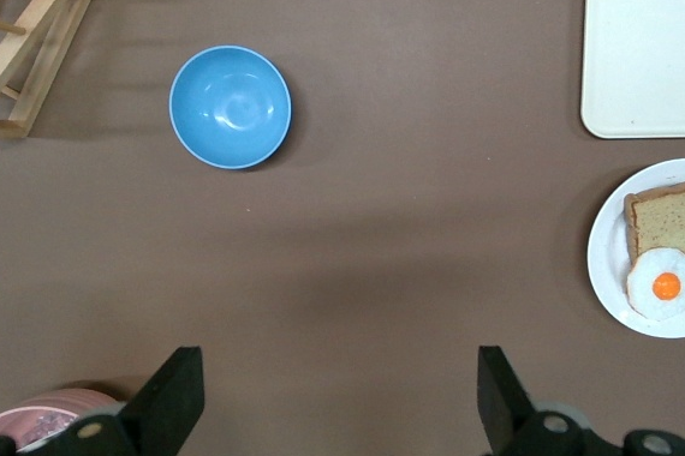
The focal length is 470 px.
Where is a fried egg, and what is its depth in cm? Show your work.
Pixel: (662, 280)
Edge pixels: (646, 251), (677, 312)
Apparent size = sqrt((677 - 646)**2 + (312 - 251)**2) = 68 px
True size ~ 8.6 cm
Distance = focal length * true size / apparent size = 470 * 8.6 / 68 = 59.4 cm
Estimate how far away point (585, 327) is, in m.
0.59
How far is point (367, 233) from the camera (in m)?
0.58
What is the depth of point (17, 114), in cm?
54.6
